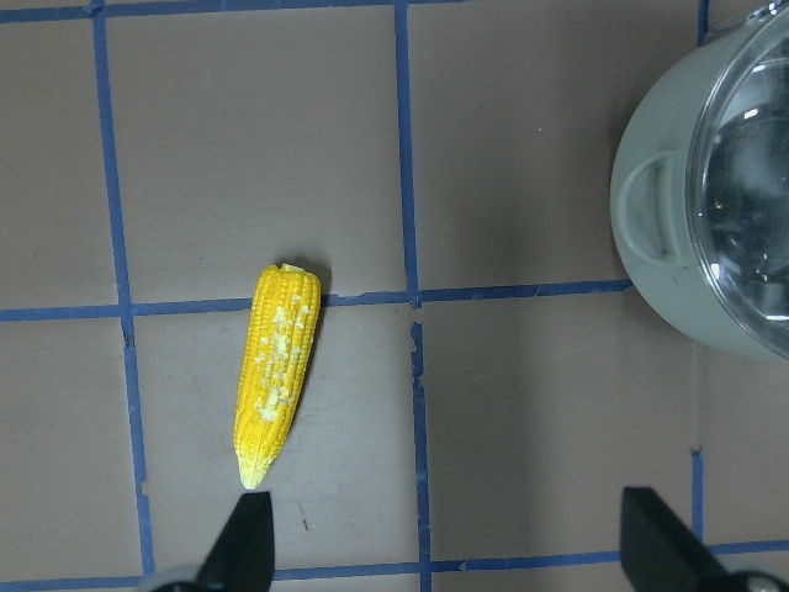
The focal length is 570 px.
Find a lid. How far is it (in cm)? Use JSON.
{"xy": [737, 165], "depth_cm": 42.8}
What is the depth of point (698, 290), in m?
0.359
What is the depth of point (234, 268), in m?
0.473
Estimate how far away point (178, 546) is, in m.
0.496
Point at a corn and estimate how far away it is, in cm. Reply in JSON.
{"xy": [286, 302], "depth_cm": 42.8}
